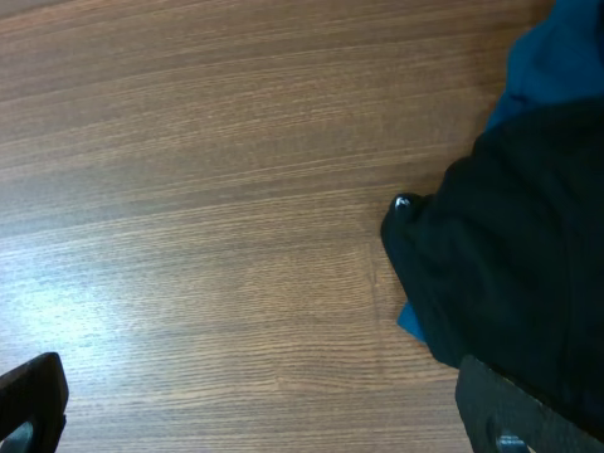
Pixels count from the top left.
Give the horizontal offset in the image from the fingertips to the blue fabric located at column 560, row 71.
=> Maybe 20 cm to the right.
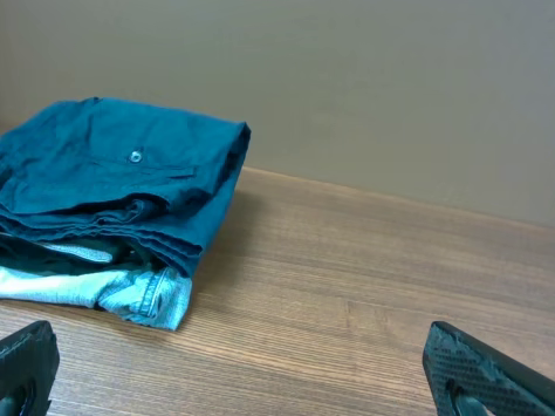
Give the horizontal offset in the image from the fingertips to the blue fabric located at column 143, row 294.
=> Maybe 8 cm to the left.
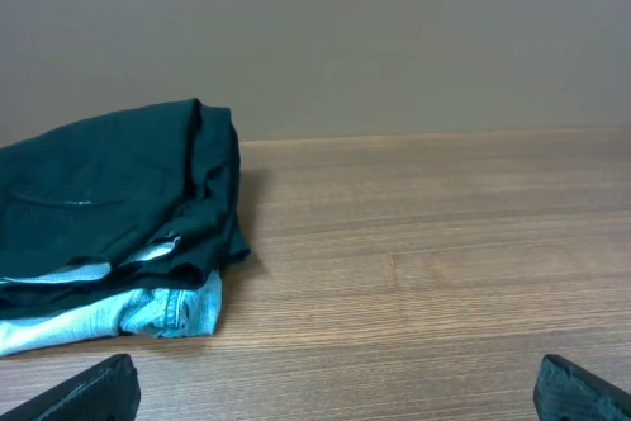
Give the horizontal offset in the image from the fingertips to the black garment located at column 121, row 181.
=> Maybe 21 cm to the left.
